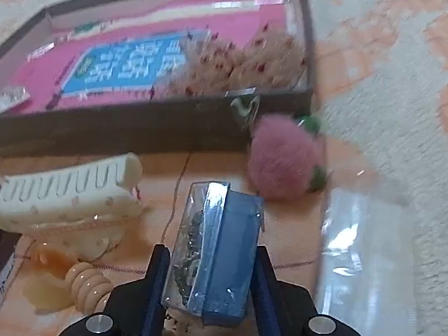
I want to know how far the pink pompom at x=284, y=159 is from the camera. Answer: around 14.9 cm
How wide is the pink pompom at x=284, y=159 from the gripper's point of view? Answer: around 3.1 cm
